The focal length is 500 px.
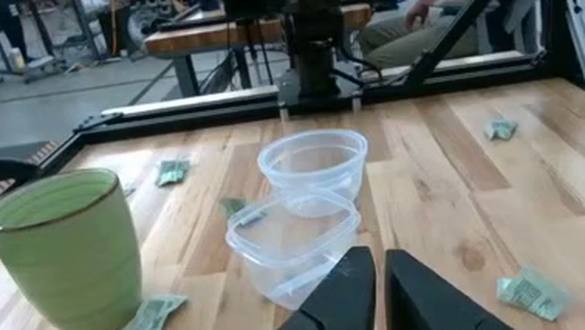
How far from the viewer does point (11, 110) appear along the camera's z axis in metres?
4.131

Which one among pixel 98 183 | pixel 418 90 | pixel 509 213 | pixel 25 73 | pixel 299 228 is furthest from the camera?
pixel 25 73

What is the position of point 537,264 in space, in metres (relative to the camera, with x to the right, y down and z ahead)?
(0.188, 0.076, 0.364)

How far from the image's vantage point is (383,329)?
0.092m

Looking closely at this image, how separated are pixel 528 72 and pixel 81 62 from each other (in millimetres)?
4982

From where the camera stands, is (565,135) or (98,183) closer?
(98,183)

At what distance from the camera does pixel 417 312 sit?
7.4 centimetres

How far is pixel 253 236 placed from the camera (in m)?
0.408

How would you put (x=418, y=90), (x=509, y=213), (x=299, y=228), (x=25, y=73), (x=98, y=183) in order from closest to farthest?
(x=98, y=183) < (x=509, y=213) < (x=299, y=228) < (x=418, y=90) < (x=25, y=73)

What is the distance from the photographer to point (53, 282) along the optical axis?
350mm

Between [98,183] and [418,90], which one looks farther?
[418,90]

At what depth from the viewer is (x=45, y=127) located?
353.9 centimetres

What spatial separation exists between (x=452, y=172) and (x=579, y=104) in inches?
9.97

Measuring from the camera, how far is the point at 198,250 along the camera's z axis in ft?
1.553

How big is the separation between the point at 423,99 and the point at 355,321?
2.357ft

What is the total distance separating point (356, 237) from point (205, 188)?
226 mm

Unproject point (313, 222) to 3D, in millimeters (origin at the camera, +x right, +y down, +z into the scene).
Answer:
(21, 55, 477)

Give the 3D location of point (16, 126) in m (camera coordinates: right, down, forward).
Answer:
(-1.933, -0.267, 3.715)

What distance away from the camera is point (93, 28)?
4911 millimetres

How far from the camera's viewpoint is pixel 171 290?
42.5 centimetres

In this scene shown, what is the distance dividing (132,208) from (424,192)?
32.8cm

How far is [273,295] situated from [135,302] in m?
0.108

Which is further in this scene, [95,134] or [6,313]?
[95,134]
